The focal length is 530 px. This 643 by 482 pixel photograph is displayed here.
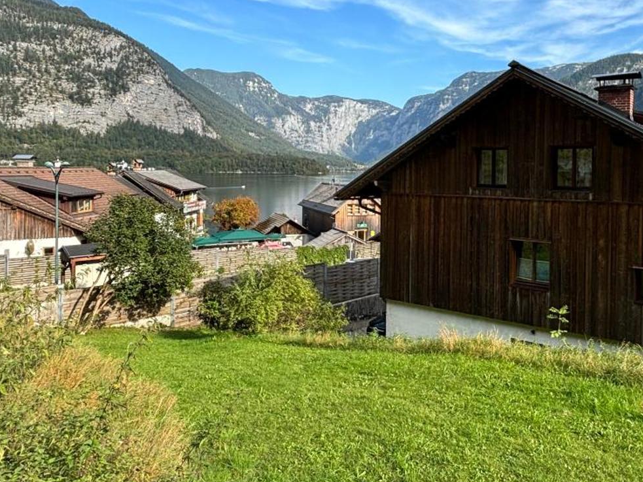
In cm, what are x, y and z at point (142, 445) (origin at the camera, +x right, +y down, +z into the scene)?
(-138, 164, 500)

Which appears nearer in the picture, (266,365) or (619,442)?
(619,442)

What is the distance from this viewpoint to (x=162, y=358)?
44.5 ft

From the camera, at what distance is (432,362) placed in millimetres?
10222

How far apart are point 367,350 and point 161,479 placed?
8.07 m

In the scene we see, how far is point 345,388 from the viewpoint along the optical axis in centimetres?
899

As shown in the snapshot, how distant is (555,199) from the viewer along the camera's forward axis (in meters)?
12.8

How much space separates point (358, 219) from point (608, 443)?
146 feet

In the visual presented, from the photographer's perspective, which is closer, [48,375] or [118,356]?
[48,375]

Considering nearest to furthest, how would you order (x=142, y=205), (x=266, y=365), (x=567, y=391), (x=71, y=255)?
(x=567, y=391)
(x=266, y=365)
(x=142, y=205)
(x=71, y=255)

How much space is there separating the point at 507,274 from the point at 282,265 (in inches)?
304

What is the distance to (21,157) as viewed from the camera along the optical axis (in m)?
25.1

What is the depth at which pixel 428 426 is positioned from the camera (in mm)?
6965

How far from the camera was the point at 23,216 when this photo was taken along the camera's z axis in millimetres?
35982

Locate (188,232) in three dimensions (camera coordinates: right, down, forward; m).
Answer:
(-4.72, -0.45, 21.52)

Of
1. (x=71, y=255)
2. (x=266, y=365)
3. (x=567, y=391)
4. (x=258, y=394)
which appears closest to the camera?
(x=567, y=391)

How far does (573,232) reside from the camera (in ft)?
41.4

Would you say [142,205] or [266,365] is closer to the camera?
[266,365]

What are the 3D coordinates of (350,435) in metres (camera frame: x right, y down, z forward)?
(0.44, 2.34, 6.91)

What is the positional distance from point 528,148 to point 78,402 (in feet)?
38.3

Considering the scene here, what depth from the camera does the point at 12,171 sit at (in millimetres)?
43564

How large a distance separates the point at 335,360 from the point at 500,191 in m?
6.53

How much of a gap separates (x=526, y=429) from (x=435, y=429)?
113 centimetres
